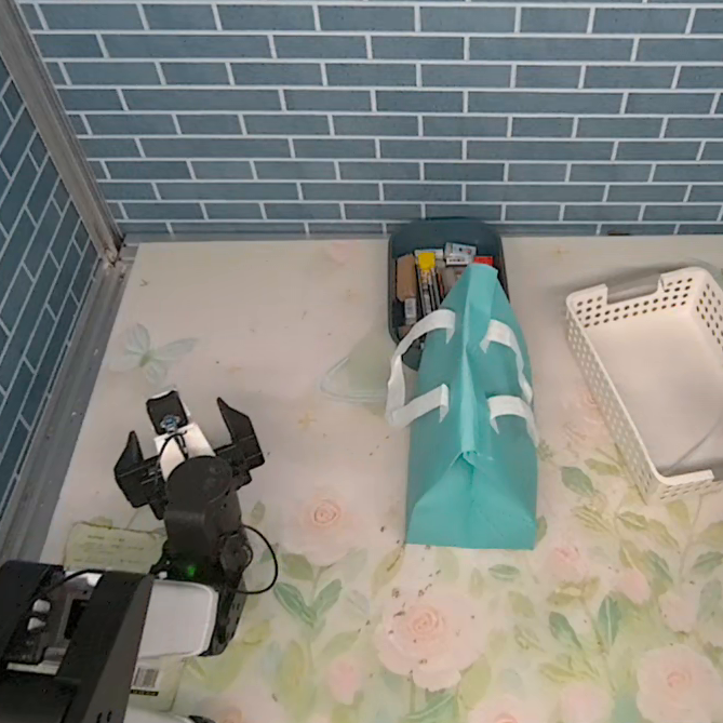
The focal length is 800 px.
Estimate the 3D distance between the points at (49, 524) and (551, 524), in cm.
59.4
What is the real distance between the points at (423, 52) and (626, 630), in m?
0.73
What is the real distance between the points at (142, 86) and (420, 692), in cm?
82.6
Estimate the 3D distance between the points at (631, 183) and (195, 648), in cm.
85.7
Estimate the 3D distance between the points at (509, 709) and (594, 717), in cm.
8.7
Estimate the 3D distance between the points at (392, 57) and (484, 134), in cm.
17.2
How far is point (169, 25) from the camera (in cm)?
99.2
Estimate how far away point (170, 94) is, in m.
1.07
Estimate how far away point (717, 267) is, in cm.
121.5
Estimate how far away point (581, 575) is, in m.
0.90
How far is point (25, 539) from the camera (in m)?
0.94
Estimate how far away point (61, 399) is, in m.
1.10
